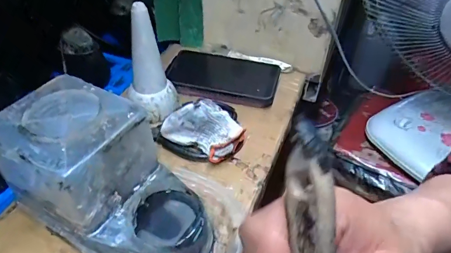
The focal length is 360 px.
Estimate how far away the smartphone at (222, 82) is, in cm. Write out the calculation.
Edges: (165, 69), (276, 89)
Real size across the line of sight ≈ 16.2 cm
Apparent size = √((276 − 165)² + (89 − 69)²) = 113 px
Depth = focal length × real size / apparent size = 360 × 16.2 / 113 = 51.6 cm
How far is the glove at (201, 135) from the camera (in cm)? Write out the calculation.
Edges: (158, 132), (245, 132)
Real size across the line of sight ≈ 10.2 cm
Apparent size = 245 − 158 = 87 px
Depth = focal length × real size / apparent size = 360 × 10.2 / 87 = 42.2 cm
